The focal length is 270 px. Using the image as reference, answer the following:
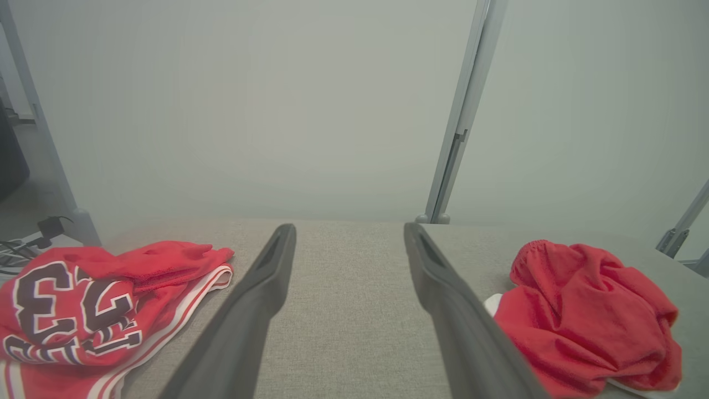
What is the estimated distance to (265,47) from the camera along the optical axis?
1.911 ft

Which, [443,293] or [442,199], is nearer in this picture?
[443,293]

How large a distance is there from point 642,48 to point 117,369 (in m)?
1.197

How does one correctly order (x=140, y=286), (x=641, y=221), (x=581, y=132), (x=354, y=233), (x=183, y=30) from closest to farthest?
(x=140, y=286) < (x=354, y=233) < (x=183, y=30) < (x=581, y=132) < (x=641, y=221)

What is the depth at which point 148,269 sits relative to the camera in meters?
0.262

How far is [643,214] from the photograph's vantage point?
0.925m

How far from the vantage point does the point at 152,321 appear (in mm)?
236

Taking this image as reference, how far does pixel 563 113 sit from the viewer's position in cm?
73.2

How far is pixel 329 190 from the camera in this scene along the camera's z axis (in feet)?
2.491

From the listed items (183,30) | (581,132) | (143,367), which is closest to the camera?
(143,367)

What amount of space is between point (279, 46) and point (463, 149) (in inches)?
21.09

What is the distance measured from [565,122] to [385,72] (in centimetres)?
53.6

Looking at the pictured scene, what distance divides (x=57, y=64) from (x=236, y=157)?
0.399 meters

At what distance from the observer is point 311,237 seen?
1.465 feet

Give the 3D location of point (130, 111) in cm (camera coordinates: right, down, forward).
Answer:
(-50.4, -22.8, 59.6)

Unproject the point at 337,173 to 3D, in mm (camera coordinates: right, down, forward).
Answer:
(-46, -104, 738)

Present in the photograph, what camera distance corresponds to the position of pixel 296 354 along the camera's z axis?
10.15 inches

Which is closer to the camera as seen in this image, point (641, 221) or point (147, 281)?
point (147, 281)

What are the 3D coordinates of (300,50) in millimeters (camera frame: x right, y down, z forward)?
(-119, -357, 593)

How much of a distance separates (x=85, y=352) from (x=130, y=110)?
0.601m

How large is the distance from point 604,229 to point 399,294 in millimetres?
1033

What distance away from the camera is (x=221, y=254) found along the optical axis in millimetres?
341

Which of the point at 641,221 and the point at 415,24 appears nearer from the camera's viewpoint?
the point at 415,24
